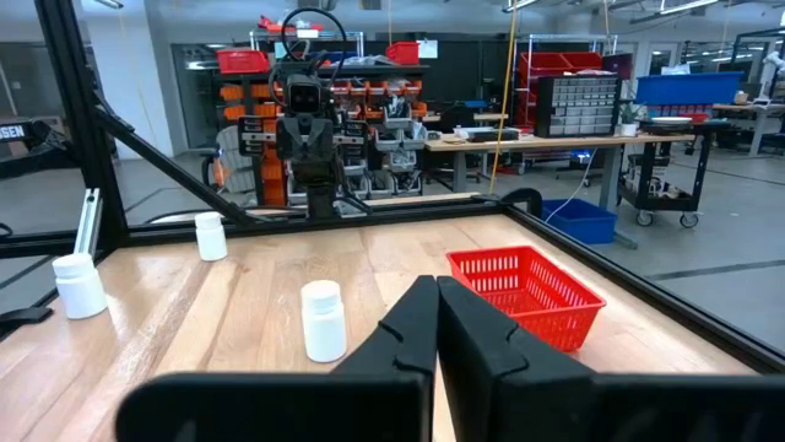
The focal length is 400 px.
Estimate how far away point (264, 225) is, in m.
0.72
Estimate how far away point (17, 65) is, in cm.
401.6
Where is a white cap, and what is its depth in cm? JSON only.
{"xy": [71, 265], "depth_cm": 45.2}
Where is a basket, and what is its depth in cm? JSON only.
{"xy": [516, 280], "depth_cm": 49.5}
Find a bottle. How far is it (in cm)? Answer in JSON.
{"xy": [320, 294], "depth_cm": 36.7}
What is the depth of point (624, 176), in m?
3.37
